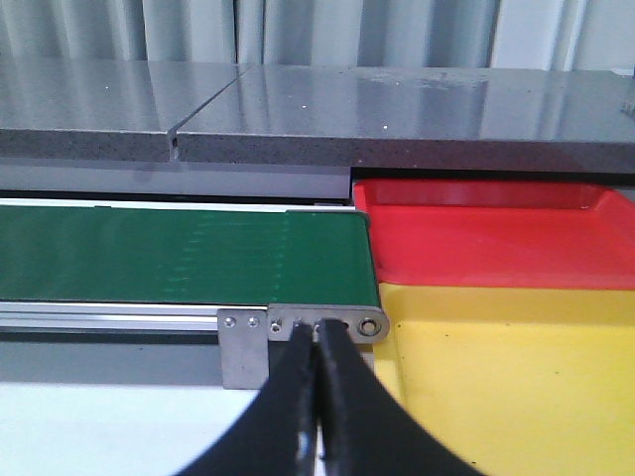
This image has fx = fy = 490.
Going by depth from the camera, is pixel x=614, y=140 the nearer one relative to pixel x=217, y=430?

nope

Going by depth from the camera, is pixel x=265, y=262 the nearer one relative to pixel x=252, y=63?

yep

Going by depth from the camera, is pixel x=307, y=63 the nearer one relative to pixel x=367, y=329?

nope

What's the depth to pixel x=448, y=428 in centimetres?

approx. 31.7 centimetres

